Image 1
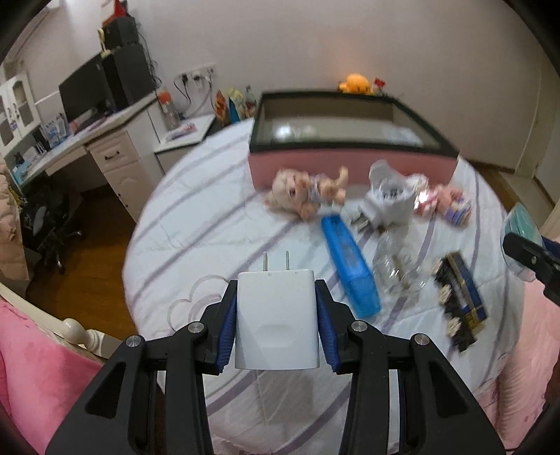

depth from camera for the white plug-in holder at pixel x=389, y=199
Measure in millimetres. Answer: 180
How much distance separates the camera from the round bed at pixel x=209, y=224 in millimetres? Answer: 223
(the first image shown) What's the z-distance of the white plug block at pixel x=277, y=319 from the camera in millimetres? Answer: 95
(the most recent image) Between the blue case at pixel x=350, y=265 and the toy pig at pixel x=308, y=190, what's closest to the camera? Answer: blue case
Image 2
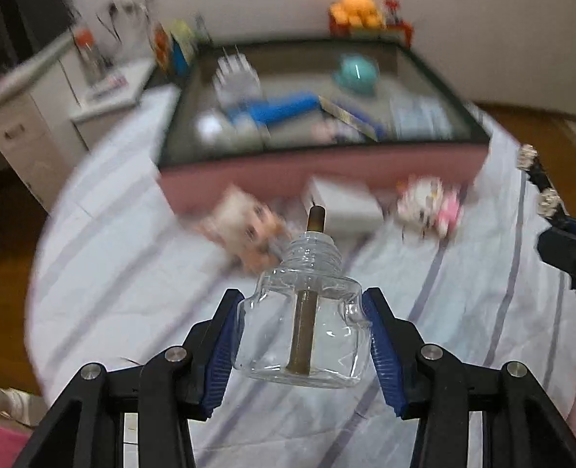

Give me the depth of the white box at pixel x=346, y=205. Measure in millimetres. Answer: 205
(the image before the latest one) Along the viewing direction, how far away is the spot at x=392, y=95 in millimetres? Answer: 1112
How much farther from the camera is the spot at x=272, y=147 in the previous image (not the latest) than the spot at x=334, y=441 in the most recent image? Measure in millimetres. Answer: 78
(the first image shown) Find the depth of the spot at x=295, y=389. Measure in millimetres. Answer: 118
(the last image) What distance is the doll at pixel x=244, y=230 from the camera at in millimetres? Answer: 193
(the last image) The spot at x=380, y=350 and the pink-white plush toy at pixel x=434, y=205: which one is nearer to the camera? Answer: spot at x=380, y=350
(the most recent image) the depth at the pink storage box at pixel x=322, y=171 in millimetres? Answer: 222
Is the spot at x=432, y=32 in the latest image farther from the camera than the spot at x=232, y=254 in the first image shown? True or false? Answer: True.
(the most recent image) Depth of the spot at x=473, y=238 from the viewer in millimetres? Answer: 213
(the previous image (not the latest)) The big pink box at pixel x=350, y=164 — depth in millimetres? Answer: 230
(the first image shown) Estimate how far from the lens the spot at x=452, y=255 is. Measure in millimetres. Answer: 157
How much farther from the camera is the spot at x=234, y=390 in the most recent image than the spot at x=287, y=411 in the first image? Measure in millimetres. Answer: 53
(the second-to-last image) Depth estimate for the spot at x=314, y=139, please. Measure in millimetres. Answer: 218
